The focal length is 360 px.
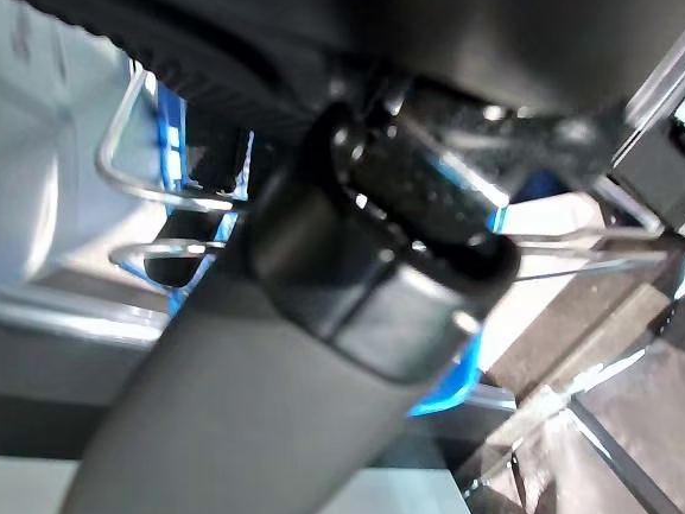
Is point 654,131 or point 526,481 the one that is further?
point 526,481

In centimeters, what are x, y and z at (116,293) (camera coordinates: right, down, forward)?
(-35.7, 5.9, 57.5)

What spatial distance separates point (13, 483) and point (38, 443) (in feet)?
0.20

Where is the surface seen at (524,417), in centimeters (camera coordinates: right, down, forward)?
(50.0, 44.3, 95.2)

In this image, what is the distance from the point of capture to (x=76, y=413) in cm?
54.6

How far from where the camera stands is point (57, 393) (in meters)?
0.52

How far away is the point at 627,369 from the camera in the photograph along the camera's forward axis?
90.7 cm

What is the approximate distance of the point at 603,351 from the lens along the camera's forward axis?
0.88 metres

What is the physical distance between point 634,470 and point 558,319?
391 millimetres

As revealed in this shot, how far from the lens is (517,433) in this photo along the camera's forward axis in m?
0.99

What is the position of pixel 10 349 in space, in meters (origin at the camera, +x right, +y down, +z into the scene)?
(-0.435, 0.122, 0.469)

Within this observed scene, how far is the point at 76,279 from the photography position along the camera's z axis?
0.56 m

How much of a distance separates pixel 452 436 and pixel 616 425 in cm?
41.9

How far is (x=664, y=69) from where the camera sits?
21.44 inches

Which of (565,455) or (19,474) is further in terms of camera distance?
(565,455)

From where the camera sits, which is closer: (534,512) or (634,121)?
(634,121)

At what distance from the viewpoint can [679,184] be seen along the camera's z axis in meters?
0.64

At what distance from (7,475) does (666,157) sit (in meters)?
1.17

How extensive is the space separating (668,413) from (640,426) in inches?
2.75

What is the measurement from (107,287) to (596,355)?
1.08 m

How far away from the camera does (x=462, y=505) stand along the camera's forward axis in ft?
2.98
